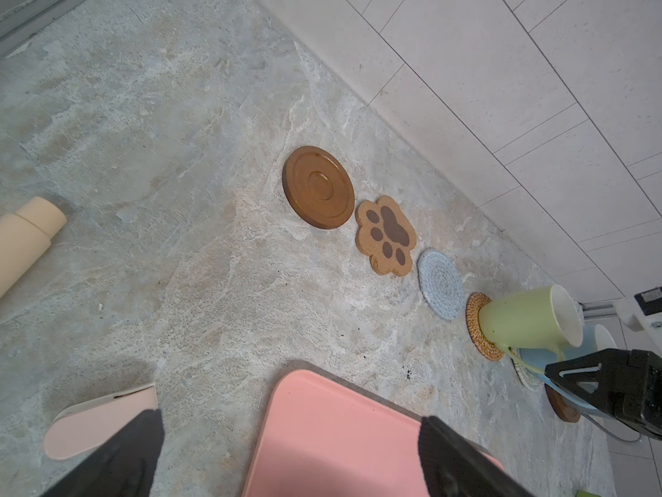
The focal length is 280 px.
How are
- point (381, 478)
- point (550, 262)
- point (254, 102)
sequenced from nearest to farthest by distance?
point (381, 478), point (254, 102), point (550, 262)

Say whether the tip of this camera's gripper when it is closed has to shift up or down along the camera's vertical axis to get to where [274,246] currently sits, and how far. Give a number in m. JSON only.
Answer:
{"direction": "up", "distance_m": 0.056}

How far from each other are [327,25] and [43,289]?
0.502m

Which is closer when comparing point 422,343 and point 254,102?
point 254,102

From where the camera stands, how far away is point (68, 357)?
17.6cm

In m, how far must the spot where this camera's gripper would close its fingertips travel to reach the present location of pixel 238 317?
0.186

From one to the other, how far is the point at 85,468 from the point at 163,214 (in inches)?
9.18

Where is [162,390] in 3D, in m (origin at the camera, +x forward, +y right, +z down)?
(0.205, -0.137, 0.108)

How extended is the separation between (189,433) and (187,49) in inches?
15.25

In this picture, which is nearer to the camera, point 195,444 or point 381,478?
point 195,444

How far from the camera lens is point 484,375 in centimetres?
47.3

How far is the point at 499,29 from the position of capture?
441 millimetres

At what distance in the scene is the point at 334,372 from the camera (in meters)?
0.307

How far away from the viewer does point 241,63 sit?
0.368 meters

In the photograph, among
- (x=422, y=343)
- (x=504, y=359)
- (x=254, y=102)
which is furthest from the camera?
(x=504, y=359)

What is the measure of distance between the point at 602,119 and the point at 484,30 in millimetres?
242

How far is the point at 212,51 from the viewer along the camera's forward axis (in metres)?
0.344

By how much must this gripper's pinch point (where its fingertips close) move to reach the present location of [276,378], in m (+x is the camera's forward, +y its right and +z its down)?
(0.172, -0.042, 0.066)

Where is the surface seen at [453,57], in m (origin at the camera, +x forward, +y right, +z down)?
(0.474, 0.185, -0.277)

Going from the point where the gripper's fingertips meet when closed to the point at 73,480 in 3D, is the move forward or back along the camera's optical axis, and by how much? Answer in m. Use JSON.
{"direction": "back", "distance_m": 0.040}

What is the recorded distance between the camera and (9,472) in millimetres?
143

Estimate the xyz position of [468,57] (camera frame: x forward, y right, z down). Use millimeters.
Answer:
(471, 206, -274)

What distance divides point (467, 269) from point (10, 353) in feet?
1.969

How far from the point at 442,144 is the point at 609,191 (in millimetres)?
317

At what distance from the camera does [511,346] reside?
0.485 m

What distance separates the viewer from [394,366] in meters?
0.362

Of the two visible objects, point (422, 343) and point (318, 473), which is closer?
point (318, 473)
